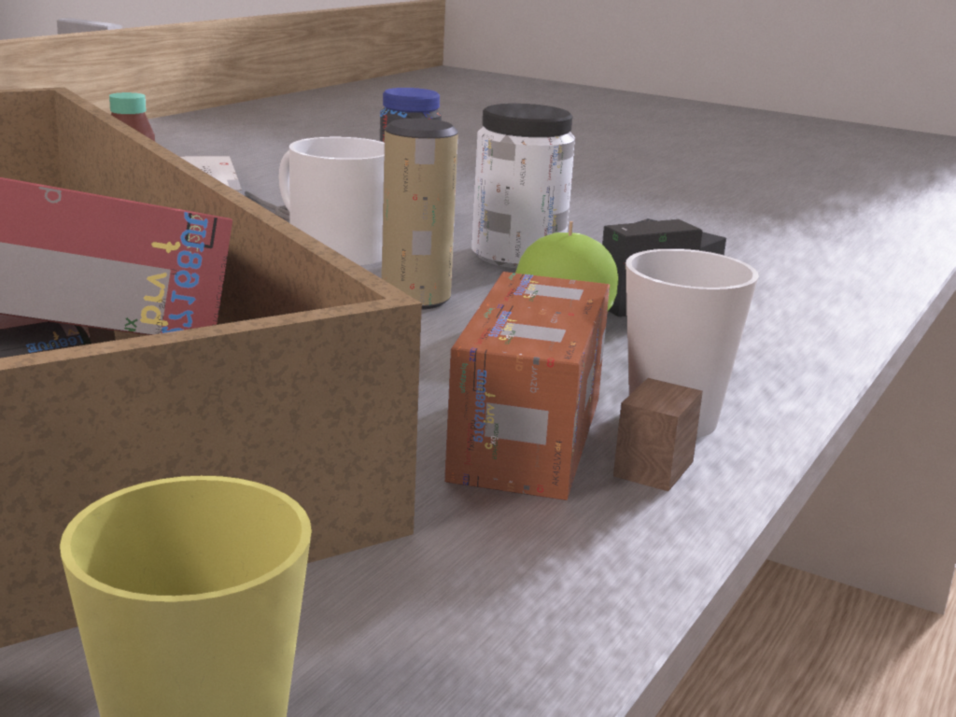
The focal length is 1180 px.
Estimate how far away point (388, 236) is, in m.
0.864
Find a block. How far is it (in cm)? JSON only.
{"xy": [657, 433], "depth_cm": 62.4}
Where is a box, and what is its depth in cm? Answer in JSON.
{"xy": [526, 385], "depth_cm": 59.7}
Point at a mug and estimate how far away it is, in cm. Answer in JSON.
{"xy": [337, 193], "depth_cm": 94.5}
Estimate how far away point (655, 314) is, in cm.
66.4
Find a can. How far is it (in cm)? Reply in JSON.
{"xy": [419, 208], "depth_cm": 84.6}
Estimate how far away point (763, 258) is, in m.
1.053
